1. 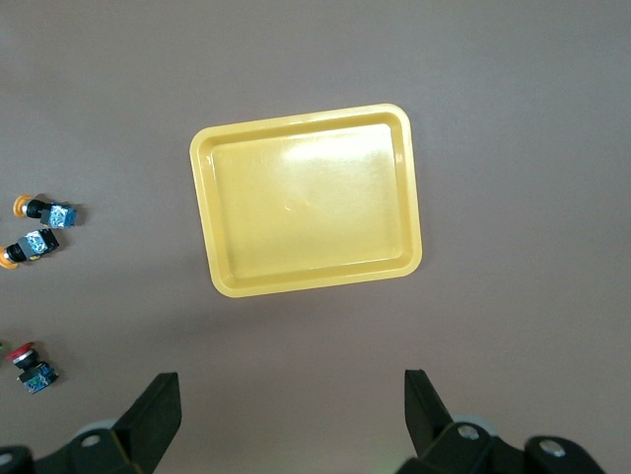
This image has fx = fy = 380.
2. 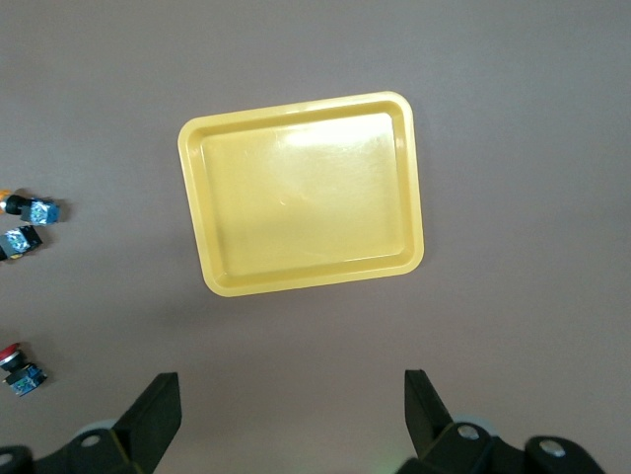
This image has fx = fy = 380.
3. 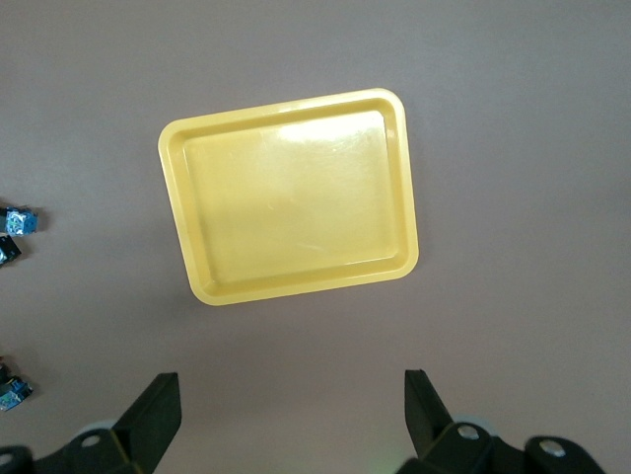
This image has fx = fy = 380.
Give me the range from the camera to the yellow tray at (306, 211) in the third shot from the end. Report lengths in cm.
about 61.2 cm
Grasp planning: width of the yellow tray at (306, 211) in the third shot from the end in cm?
about 33.3 cm
